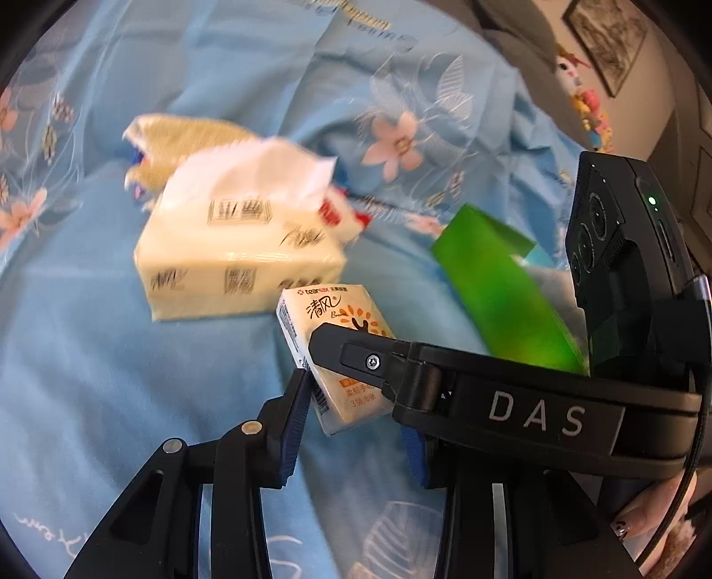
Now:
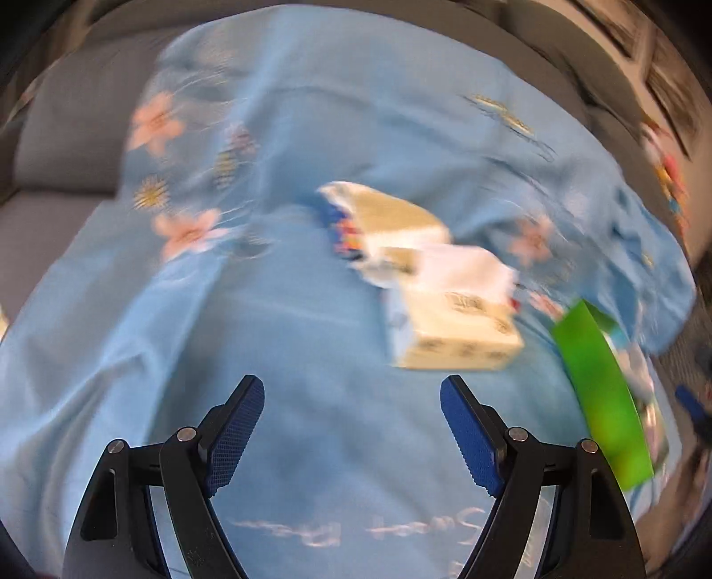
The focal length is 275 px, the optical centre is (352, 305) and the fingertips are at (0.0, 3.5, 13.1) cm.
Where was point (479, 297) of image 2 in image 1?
[261, 199]
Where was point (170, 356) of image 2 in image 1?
out of view
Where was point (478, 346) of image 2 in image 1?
[250, 270]
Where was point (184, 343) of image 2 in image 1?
out of view
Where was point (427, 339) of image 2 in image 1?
[153, 269]
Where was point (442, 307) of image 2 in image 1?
[192, 223]
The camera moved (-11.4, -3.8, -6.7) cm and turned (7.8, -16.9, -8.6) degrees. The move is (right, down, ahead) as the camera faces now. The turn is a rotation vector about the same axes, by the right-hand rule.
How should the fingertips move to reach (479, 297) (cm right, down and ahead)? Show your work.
Match in image 1: (261, 199)
Lens distortion: too large to triangulate
Depth ≈ 23.7 cm
Right of the camera ≈ 11.8 cm
Down from the camera ≈ -0.7 cm
Offset = (right, down, depth) − fingertips = (11.8, -0.7, 23.7) − (0.0, 3.5, 13.1) = (11.8, -4.2, 10.6) cm
If I closed now, would that point be between the fingertips? no
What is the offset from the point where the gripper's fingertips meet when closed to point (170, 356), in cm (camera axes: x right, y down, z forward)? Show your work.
Match in image 1: out of view, so can't triangulate
Depth ≈ 17.0 cm
Right of the camera ≈ -13.6 cm
Down from the camera ≈ 3.8 cm
Offset = (right, down, depth) − fingertips = (-13.6, 3.8, 17.0) − (0.0, 3.5, 13.1) = (-13.6, 0.3, 3.9) cm
If I closed now, would that point be between the fingertips? no
